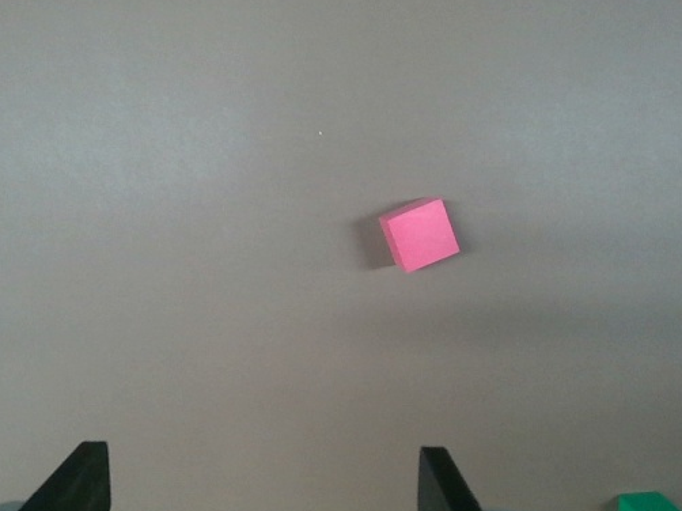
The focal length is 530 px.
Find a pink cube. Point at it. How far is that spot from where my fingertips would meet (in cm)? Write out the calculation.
Where the fingertips would meet: pixel (264, 475), depth ≈ 16.4 cm
Pink cube: pixel (419, 230), depth ≈ 53.7 cm
Forward = object depth - fingertip depth = 53.7 - 16.4 = 37.3 cm
Right of the fingertips ≈ 13.4 cm
Down from the fingertips ≈ -10.9 cm
Total distance = √(forward² + right² + down²) = √(37.3² + 13.4² + (-10.9)²) = 41.1 cm
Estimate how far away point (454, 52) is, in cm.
56.1
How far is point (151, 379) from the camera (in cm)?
62.8
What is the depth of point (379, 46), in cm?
56.1
